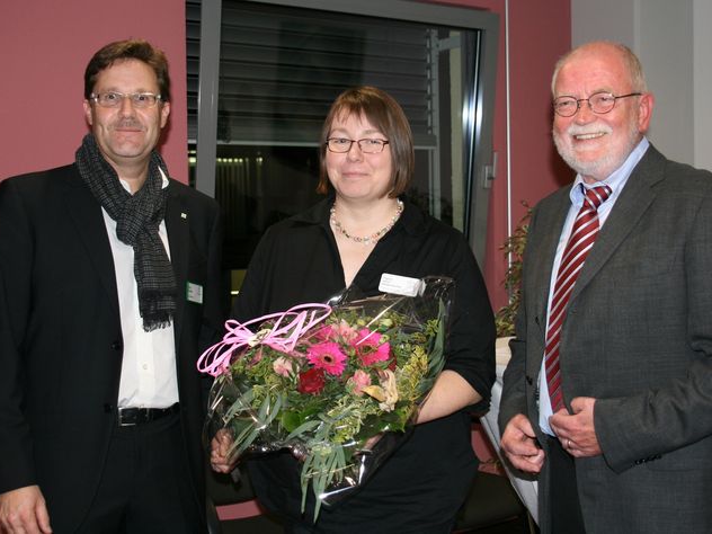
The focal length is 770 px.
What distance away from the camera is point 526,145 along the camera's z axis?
5.06m

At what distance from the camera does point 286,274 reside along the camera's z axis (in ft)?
7.84

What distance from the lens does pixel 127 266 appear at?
2.50 meters

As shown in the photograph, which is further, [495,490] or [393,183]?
[495,490]

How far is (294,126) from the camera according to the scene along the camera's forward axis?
4557 mm

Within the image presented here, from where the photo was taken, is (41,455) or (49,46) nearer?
(41,455)

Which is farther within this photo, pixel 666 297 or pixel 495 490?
pixel 495 490

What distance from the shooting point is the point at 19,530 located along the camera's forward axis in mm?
2256

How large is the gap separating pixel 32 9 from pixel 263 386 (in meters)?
2.71

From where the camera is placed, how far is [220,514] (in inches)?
168

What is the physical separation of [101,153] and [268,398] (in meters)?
1.25

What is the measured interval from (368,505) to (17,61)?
2.72m

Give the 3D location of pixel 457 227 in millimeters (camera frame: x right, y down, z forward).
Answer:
(685, -269, 5129)

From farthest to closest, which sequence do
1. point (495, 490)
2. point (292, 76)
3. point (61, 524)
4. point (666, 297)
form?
point (292, 76) → point (495, 490) → point (61, 524) → point (666, 297)

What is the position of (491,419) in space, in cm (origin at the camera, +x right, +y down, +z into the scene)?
(60, 68, 338)

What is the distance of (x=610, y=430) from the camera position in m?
1.94

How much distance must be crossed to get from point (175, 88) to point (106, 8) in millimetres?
495

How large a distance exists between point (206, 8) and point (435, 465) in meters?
2.83

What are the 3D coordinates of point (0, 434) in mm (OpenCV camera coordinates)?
(-1031, 486, 2249)

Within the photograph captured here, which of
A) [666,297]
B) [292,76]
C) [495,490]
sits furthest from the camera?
[292,76]

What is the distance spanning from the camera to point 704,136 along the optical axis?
445 cm

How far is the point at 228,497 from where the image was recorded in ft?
11.9

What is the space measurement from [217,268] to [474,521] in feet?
5.53
